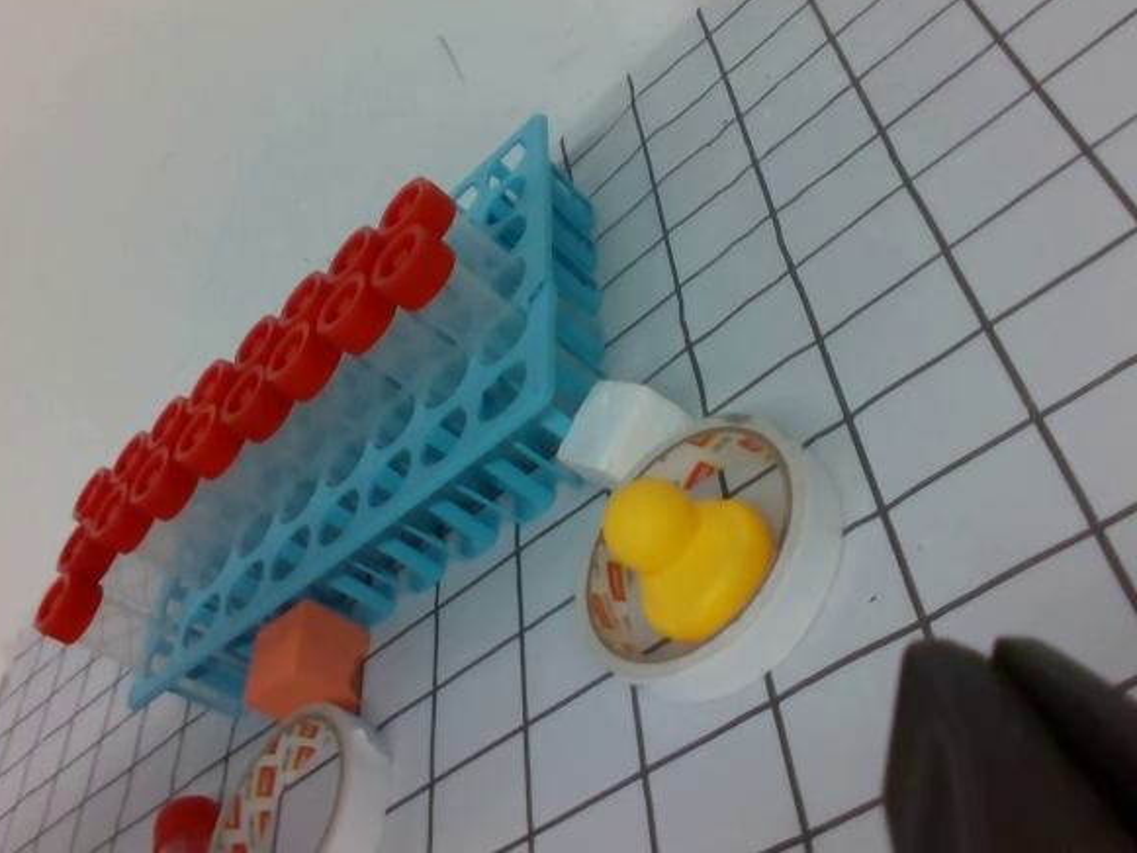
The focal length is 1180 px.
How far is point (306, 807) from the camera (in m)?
0.441
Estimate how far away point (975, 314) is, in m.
0.329
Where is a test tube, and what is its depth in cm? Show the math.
Pixel: (421, 202)
Edges: (393, 199), (522, 268)
Size in pixels = sqrt((522 - 393)^2 + (268 - 199)^2) = 146 px
Real size: about 5.4 cm
Distance from the camera = focal length * real size / size in pixels = 1180 * 5.4 / 146 = 43.6 cm
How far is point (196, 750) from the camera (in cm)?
53.1
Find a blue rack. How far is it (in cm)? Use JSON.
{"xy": [425, 499], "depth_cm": 40.6}
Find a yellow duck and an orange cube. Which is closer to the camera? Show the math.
Yellow duck: pixel (699, 554), depth: about 32.5 cm
Orange cube: pixel (312, 652), depth: about 43.2 cm
Comparison: 32.5 < 43.2
Closer: yellow duck
